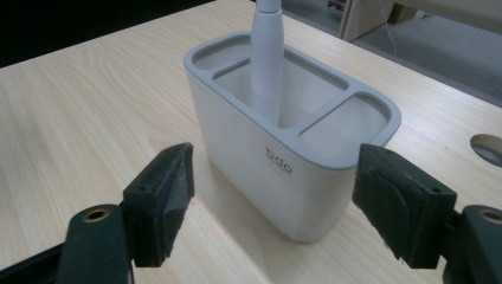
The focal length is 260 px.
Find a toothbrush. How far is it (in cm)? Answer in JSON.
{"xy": [266, 32], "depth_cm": 16.0}
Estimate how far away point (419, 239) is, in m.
0.07
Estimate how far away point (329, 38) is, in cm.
43.9
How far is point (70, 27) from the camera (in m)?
0.49
